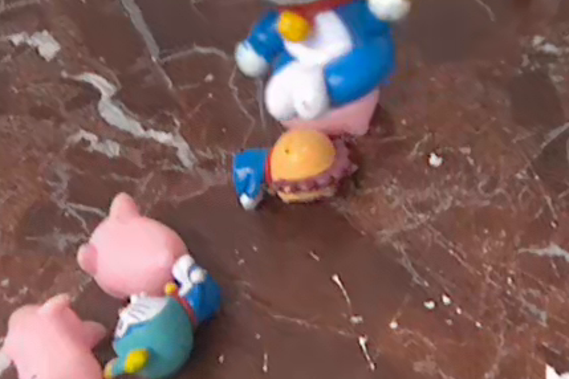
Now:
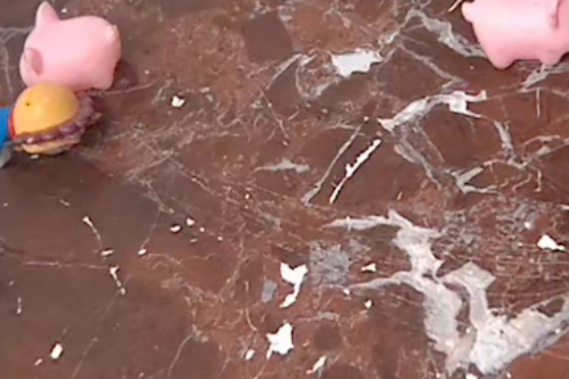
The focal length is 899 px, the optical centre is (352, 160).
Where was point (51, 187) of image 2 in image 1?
[301, 236]
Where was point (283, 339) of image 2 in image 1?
out of view
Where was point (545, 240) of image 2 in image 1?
out of view
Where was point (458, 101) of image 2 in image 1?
out of view
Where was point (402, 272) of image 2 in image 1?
out of view
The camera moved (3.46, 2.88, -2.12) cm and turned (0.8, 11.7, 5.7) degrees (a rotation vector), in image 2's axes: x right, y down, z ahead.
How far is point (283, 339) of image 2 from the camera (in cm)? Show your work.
Match in image 1: out of view, so can't triangulate
Depth by eye ≈ 30.2 cm
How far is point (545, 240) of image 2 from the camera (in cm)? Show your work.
Match in image 1: out of view, so can't triangulate
Depth by eye ≈ 30.4 cm
